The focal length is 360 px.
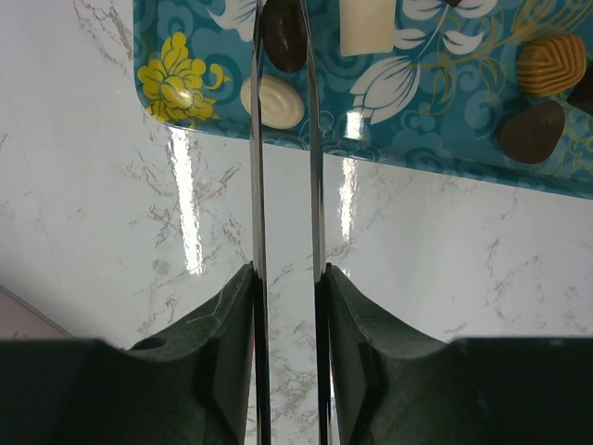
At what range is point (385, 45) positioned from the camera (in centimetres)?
18.3

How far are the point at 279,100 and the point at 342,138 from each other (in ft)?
0.145

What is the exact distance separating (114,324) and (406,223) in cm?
23.6

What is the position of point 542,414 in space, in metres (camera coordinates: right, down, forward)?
(0.021, 0.016, 0.030)

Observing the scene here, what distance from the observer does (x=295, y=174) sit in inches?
9.15

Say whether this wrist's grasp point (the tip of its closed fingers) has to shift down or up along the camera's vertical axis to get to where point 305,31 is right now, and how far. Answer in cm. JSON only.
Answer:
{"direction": "up", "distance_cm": 10.9}

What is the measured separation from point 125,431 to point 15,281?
1.009 ft

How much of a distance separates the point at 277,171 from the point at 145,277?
0.420 feet

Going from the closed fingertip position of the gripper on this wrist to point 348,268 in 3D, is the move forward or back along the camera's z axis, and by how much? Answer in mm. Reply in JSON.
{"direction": "forward", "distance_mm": 107}

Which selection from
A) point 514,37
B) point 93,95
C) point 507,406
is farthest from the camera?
point 93,95

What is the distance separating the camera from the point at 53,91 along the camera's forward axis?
219 millimetres

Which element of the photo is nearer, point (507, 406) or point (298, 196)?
point (507, 406)

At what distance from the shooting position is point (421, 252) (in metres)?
0.249

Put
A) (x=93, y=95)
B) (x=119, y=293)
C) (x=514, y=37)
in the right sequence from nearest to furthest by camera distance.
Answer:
1. (x=514, y=37)
2. (x=93, y=95)
3. (x=119, y=293)

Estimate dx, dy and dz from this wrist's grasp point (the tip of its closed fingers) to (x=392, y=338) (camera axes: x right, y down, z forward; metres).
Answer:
(0.022, 0.003, -0.073)

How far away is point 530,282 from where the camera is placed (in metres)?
0.254

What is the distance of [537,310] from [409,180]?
0.469 ft

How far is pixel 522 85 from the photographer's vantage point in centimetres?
19.7

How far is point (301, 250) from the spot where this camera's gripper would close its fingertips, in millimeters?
104

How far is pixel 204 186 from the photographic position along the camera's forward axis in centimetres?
23.8

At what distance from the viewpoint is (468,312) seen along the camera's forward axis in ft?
0.873

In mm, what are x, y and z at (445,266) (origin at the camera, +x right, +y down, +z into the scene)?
(105, 30, 253)

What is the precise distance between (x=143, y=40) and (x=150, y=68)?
0.015 metres

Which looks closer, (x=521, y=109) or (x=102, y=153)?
(x=521, y=109)

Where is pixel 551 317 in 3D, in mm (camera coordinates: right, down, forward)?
(190, 70, 265)

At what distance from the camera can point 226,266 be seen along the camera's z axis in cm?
26.1

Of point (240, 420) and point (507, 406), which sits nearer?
point (507, 406)
